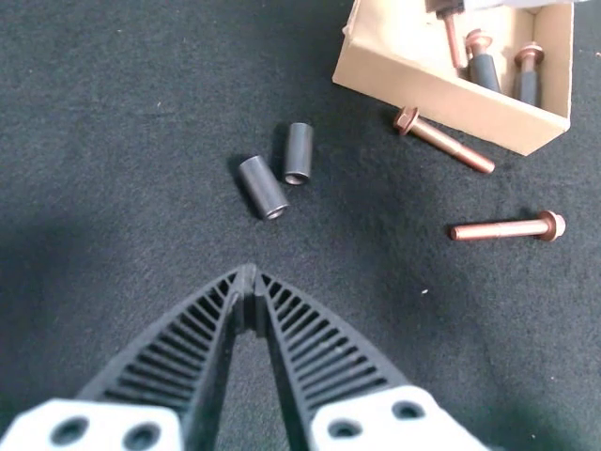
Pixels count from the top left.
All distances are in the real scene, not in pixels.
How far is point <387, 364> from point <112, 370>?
5.6 cm

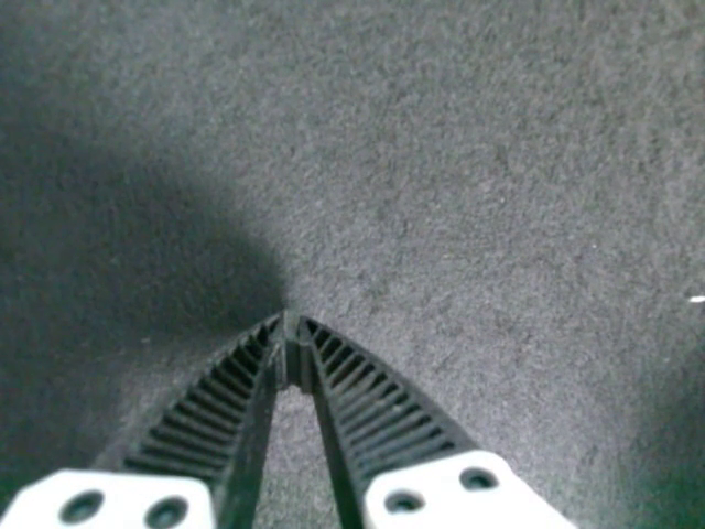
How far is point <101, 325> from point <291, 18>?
9.8 cm

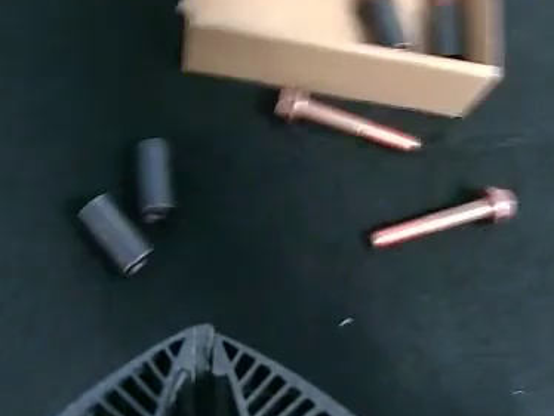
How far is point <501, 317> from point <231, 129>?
15.9 cm

